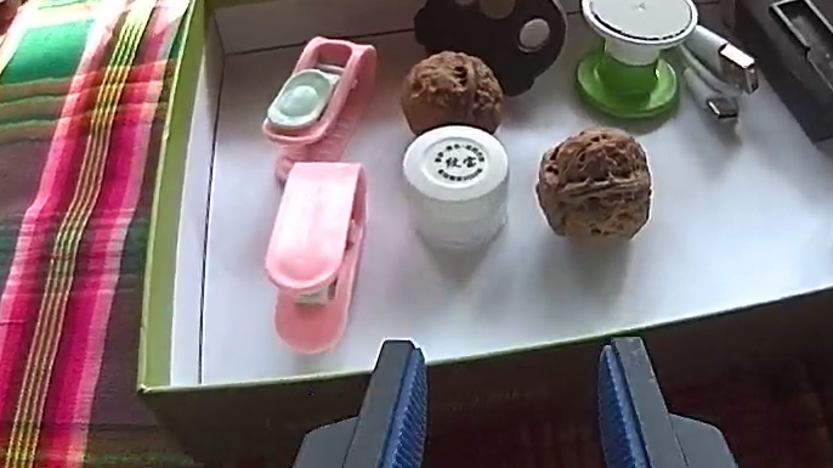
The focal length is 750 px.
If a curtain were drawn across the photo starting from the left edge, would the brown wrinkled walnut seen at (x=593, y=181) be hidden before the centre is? no
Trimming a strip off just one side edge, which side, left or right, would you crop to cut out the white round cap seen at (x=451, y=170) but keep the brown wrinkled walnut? left
